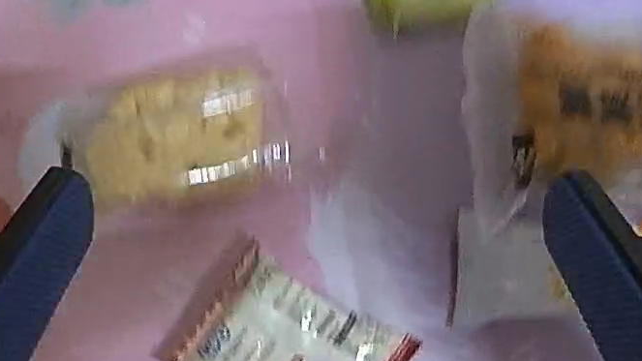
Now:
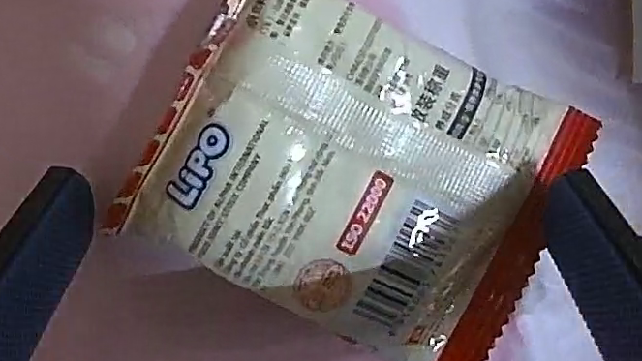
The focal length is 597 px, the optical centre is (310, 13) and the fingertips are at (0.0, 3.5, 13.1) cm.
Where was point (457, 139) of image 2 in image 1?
[338, 345]
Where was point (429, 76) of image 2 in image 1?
[326, 315]
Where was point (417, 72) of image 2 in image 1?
[320, 312]
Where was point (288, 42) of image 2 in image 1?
[260, 294]
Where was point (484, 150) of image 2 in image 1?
[352, 351]
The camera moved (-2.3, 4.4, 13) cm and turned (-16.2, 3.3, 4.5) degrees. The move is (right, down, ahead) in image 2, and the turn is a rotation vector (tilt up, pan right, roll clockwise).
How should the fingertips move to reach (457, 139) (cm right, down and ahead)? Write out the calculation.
In image 1: (338, 345)
Lens distortion: noticeable, but triangulation still works here
With the camera's turn undone = (338, 345) rotated by (16.2, -3.3, -4.5) degrees = (319, 148)
Disparity in x = 319 - 457 = -138 px
Pixels from centre = 319 - 310 = 9 px
Depth = (focal length * move right - pixels from centre * move ahead) / disparity = (597 * (-2.3) - 9 * 13) / (-138) = (-1373.1 - 117) / (-138) = -1490.1 / (-138) = 10.8 cm
Right of the camera ≈ 2.8 cm
Down from the camera ≈ 2.4 cm
From the fingertips = (right, down, depth) - fingertips = (2.8, 2.4, 10.8) - (0.0, 3.5, 13.1) = (2.8, -1.1, -2.3) cm
Would the fingertips close on that exact spot? maybe
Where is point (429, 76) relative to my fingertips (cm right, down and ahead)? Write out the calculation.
In image 1: (326, 315)
Lens distortion: noticeable, but triangulation still works here
With the camera's turn undone = (326, 315) rotated by (16.2, -3.3, -4.5) degrees = (307, 124)
Disparity in x = 307 - 429 = -122 px
Pixels from centre = 307 - 310 = -3 px
Depth = (focal length * move right - pixels from centre * move ahead) / disparity = (597 * (-2.3) - (-3) * 13) / (-122) = (-1373.1 - (-39)) / (-122) = -1334.1 / (-122) = 10.9 cm
Right of the camera = (x - centre x) * depth / focal length = (429 - 310) * 10.9 / 597 = 2.2 cm
Down from the camera = (y - centre y) * depth / focal length = (76 - 13) * 10.9 / 597 = 1.2 cm
From the fingertips = (right, down, depth) - fingertips = (2.2, 1.2, 10.9) - (0.0, 3.5, 13.1) = (2.2, -2.3, -2.2) cm
Would the fingertips close on that exact spot? no
